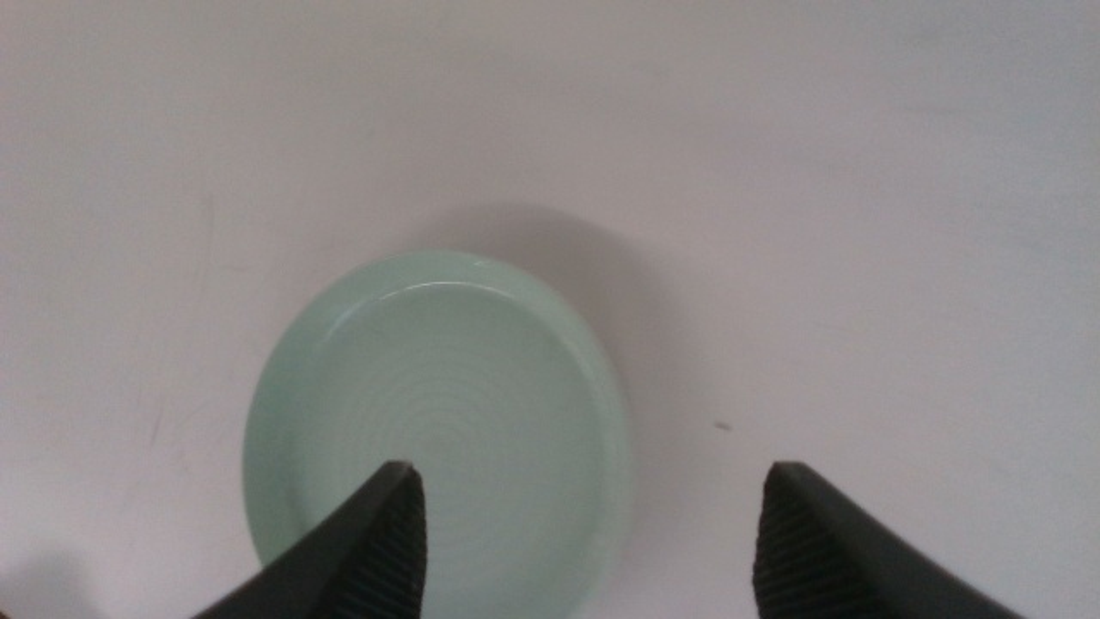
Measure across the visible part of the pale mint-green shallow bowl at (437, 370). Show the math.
True span ~ 17.3 cm
Edges: (246, 435), (626, 435)
Apparent span = 626 - 246 = 380 px
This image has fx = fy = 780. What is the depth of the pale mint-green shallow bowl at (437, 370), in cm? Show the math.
Depth = focal length * true span / apparent span = 780 * 17.3 / 380 = 35.5 cm
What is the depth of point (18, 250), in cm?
48.8
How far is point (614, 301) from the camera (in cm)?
35.2
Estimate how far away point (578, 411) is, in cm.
34.9
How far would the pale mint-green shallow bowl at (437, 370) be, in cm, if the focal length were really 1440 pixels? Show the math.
Depth = focal length * true span / apparent span = 1440 * 17.3 / 380 = 65.6 cm
